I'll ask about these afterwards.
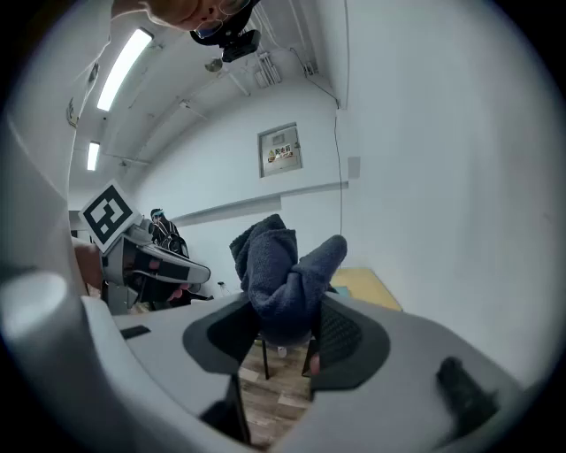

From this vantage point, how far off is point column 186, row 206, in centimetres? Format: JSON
{"answer_cm": 175.4}
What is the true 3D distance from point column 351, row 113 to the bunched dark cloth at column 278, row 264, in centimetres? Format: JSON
{"answer_cm": 133.7}
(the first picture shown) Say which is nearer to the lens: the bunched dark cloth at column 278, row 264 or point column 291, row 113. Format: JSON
{"answer": "bunched dark cloth at column 278, row 264"}
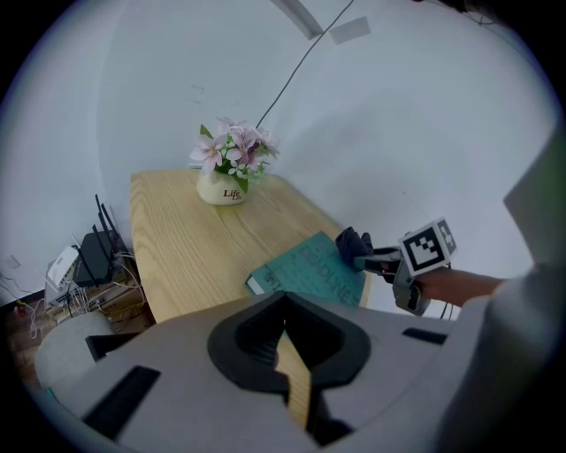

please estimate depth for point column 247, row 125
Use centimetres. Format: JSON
{"answer_cm": 22.1}
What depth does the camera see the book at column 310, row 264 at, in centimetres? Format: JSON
{"answer_cm": 23.9}
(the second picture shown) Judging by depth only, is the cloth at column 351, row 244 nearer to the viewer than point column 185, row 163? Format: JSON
{"answer": true}
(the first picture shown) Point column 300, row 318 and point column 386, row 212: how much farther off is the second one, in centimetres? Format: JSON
{"answer_cm": 56.1}
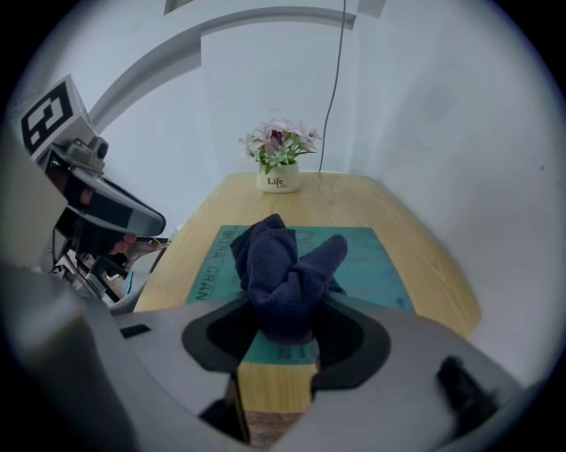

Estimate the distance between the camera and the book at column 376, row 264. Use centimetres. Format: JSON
{"answer_cm": 14.9}
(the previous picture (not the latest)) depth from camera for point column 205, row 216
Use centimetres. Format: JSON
{"answer_cm": 25.3}
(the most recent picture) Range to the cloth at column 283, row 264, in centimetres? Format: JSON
{"answer_cm": 10.0}
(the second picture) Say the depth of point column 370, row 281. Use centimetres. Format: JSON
{"answer_cm": 35.6}
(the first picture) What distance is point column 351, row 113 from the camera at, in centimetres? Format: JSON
{"answer_cm": 83.8}
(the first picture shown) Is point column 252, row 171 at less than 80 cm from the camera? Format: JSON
{"answer": false}
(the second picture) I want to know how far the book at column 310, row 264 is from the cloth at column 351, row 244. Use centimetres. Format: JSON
{"answer_cm": 11.4}
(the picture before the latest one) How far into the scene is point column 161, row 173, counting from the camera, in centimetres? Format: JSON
{"answer_cm": 27.9}
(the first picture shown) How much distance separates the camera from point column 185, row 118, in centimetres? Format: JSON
{"answer_cm": 155.5}
